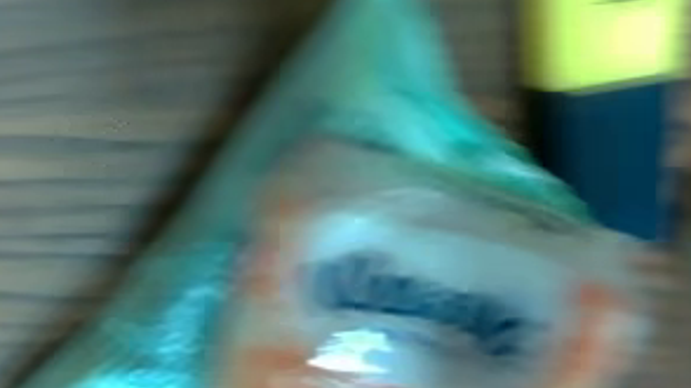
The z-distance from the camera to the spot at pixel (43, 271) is 6.1 inches.
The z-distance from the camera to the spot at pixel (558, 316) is 3.9 inches.
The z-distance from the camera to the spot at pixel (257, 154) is 5.0 inches.
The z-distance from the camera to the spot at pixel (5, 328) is 6.3 inches.
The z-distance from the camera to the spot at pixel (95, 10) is 5.2 inches.
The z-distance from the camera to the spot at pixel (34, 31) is 5.2 inches.
